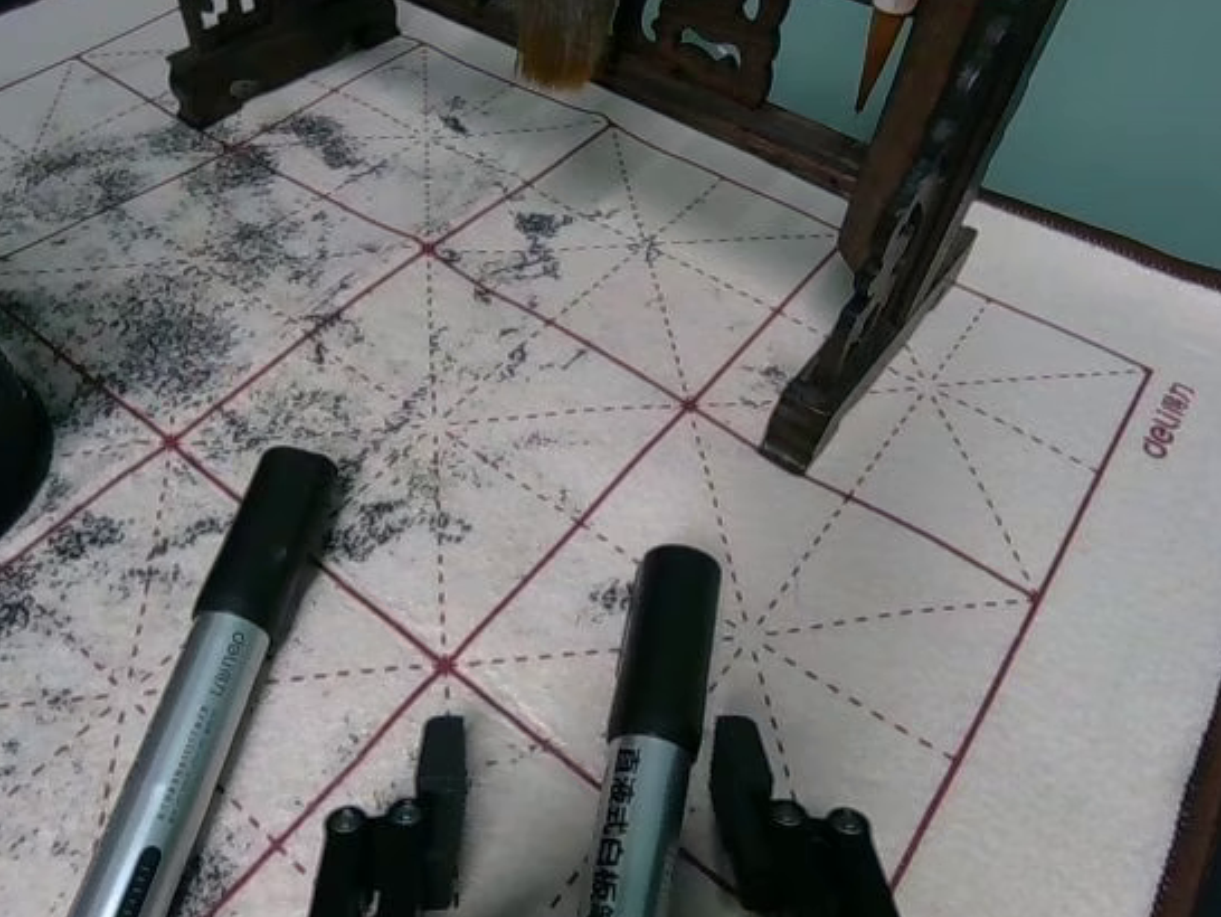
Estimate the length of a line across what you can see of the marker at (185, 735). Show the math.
Actual size: about 1.6 cm
Opposite edges: (153, 722), (227, 753)
Apparent size = sqrt((227 - 153)^2 + (753 - 722)^2) = 80 px
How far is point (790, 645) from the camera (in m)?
0.204
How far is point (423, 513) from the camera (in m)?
0.225
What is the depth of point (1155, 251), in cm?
29.0
